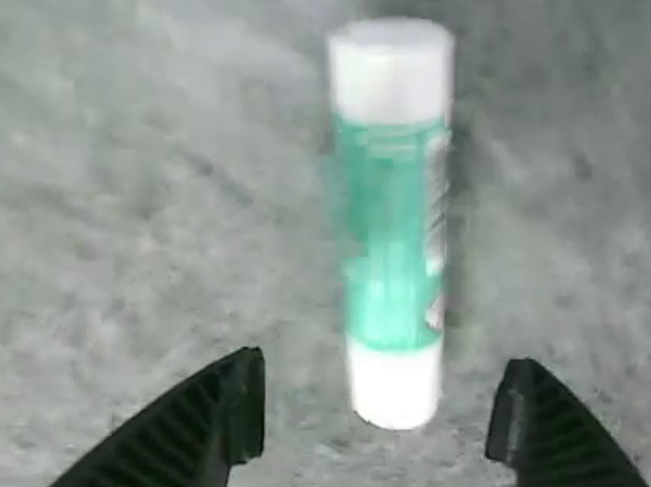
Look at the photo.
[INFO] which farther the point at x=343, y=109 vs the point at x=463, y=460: the point at x=463, y=460
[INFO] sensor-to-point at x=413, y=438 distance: 0.18 metres
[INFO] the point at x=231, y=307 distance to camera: 0.17 metres
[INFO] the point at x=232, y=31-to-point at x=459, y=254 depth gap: 0.02 metres
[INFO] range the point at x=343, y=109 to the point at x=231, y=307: 0.06 metres
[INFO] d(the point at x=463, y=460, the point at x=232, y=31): 0.12 metres
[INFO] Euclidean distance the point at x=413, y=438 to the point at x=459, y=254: 0.05 metres
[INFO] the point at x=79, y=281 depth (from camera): 0.16 metres
